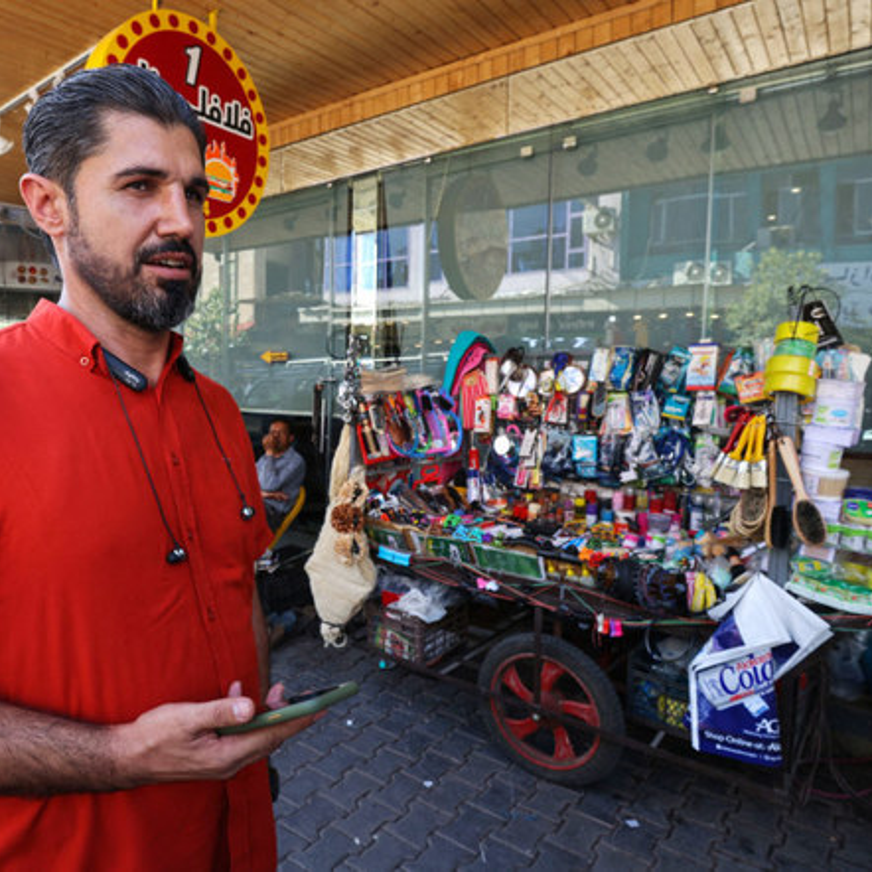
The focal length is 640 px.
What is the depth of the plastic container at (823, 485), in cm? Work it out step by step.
Edges: (802, 475), (849, 475)
Actual span ≈ 20.7 cm
Apparent span = 849 − 802 = 47 px
Distance = focal length × actual span / apparent span = 640 × 20.7 / 47 = 281.9 cm
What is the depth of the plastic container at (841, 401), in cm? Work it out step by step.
Edges: (812, 403), (864, 403)
Actual span ≈ 22.7 cm
Apparent span = 864 − 812 = 52 px
Distance = focal length × actual span / apparent span = 640 × 22.7 / 52 = 279.4 cm
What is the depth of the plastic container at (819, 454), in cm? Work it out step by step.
Edges: (800, 453), (843, 453)
Actual span ≈ 18.9 cm
Apparent span = 843 − 800 = 43 px
Distance = focal length × actual span / apparent span = 640 × 18.9 / 43 = 281.3 cm
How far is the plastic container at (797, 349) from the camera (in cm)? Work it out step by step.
Edges: (774, 345), (816, 349)
Actual span ≈ 18.6 cm
Apparent span = √((816 − 774)² + (349 − 345)²) = 42 px
Distance = focal length × actual span / apparent span = 640 × 18.6 / 42 = 283.4 cm
